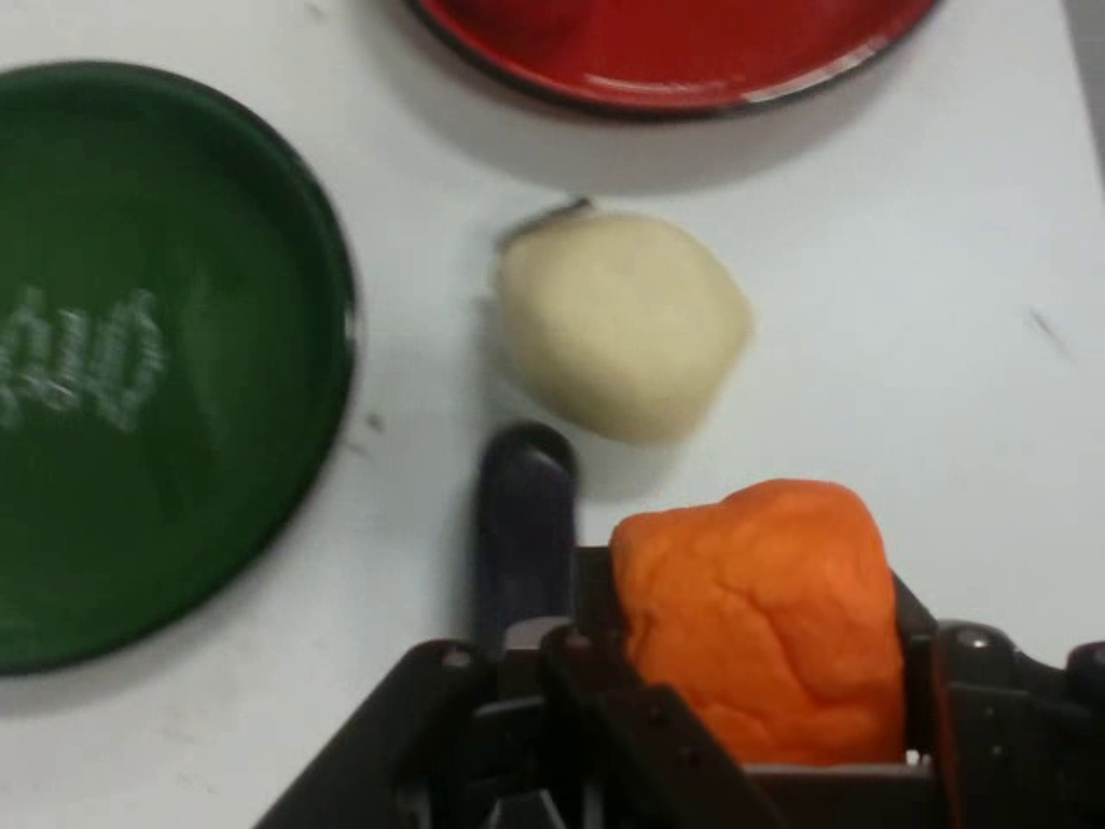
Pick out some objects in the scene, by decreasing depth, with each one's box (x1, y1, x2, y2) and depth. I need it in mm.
1. red plate: [407, 0, 938, 117], 409 mm
2. green plate: [0, 64, 356, 672], 391 mm

